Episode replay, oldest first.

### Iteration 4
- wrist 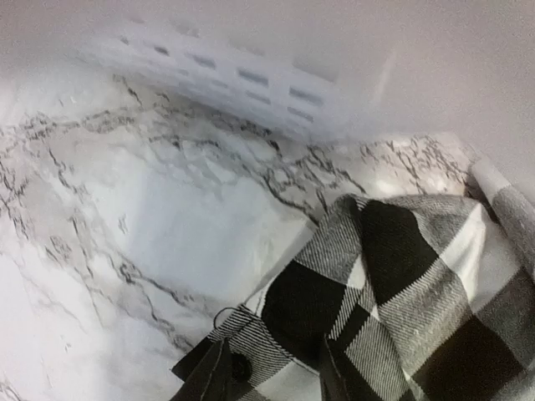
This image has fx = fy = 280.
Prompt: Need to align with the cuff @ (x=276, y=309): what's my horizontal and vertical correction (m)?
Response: 0.000 m right, 0.013 m up

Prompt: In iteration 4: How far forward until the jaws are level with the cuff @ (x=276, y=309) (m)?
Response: 0.010 m


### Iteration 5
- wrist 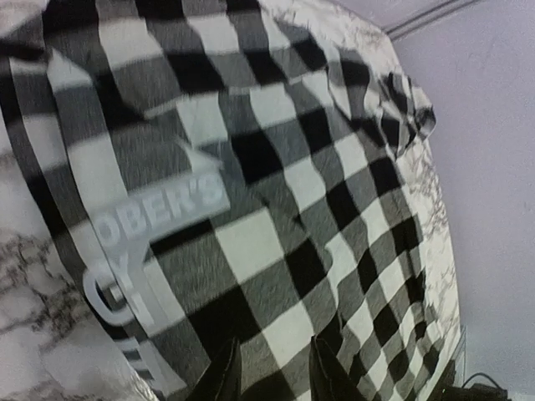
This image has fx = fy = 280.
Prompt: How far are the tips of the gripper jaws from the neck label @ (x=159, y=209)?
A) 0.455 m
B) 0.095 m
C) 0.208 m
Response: B)

